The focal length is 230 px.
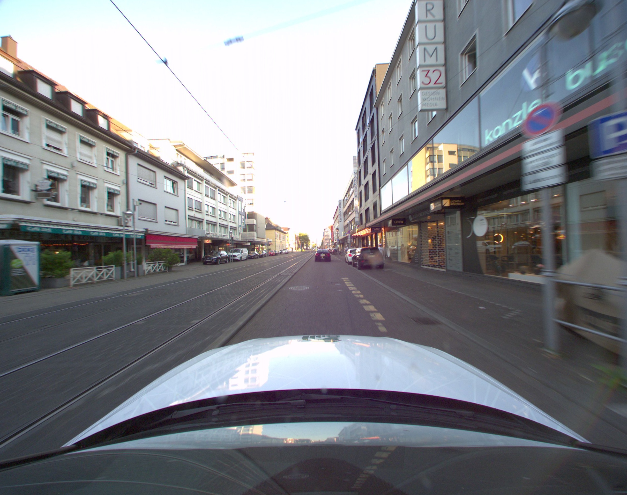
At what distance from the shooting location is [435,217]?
13.8 m

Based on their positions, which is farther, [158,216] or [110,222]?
[158,216]

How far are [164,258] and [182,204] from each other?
1116cm

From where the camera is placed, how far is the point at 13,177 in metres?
13.1

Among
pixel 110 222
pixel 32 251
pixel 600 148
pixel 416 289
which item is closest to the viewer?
pixel 600 148

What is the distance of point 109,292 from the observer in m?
9.97

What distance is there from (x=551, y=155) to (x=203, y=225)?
117ft

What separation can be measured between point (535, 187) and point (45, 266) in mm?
18525

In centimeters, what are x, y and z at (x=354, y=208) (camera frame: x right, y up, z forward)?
(695, 718, 4503)

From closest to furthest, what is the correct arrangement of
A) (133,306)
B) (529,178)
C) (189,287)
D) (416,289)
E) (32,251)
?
(529,178) < (133,306) < (416,289) < (189,287) < (32,251)

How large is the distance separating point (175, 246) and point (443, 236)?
24.2 metres

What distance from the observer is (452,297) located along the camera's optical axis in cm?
668

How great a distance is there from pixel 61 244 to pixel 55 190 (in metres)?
6.00

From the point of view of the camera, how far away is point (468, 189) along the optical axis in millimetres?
8837

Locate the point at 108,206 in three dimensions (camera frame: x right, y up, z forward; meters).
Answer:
(-16.98, 3.21, 19.05)

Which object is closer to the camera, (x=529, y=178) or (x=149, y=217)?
(x=529, y=178)

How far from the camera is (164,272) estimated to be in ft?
63.1

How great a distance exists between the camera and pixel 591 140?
2.57 m

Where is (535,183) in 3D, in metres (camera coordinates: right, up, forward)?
(3.09, 0.88, 3.33)

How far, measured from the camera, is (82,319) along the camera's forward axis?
5327 mm

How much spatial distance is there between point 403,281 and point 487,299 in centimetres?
389

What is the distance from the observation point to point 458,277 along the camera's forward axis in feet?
33.7
